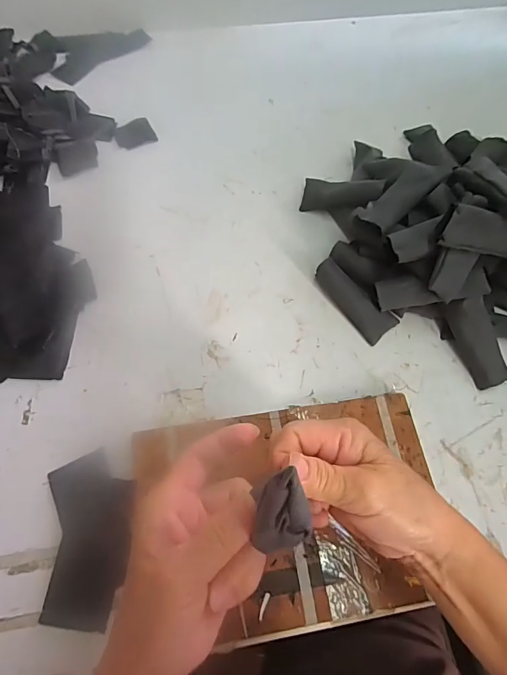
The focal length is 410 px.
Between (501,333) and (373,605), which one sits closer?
(373,605)

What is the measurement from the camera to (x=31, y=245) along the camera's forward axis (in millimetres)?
472

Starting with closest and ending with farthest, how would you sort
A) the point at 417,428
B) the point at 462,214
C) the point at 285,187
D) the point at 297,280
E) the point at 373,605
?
the point at 373,605 < the point at 462,214 < the point at 417,428 < the point at 297,280 < the point at 285,187

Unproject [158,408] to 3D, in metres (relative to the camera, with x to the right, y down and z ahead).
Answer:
(-0.096, 0.072, 0.413)

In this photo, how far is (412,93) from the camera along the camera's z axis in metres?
0.64

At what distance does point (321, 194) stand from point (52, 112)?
0.40 metres

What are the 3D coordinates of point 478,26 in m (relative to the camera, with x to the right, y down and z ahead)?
(0.392, -0.544, 0.711)

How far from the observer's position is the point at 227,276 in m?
0.48

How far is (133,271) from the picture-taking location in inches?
18.93

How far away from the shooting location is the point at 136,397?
417mm

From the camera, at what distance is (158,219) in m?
0.52

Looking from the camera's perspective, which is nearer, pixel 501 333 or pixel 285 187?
pixel 501 333

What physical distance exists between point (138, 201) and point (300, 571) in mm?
459

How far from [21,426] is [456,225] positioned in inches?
18.07

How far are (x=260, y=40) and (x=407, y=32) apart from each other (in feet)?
0.88

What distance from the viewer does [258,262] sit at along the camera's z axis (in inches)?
19.37

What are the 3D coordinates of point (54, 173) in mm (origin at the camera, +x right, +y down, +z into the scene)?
(-264, -218, 540)

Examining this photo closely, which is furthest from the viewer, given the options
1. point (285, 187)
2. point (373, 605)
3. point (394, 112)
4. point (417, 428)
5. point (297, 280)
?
point (394, 112)

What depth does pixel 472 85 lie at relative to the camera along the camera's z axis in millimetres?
649

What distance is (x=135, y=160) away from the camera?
560 millimetres

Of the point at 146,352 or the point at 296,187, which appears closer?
the point at 146,352

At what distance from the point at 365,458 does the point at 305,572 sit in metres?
0.17

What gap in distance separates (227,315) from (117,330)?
123mm
